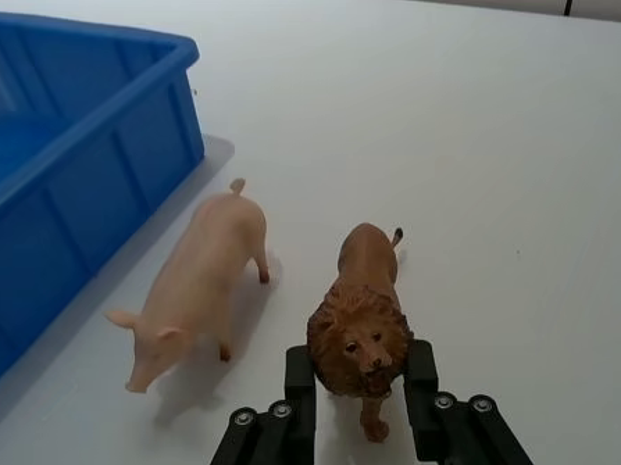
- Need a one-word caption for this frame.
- Animals
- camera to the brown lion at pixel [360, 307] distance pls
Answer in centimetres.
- 16.7 cm
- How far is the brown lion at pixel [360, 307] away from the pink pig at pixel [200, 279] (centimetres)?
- 7.2 cm
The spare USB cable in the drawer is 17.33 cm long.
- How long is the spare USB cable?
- The spare USB cable is 17.33 cm long.
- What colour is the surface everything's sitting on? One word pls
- White
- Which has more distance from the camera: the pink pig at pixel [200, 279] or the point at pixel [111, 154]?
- the point at pixel [111, 154]
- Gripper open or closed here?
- Partly open, jaws apart
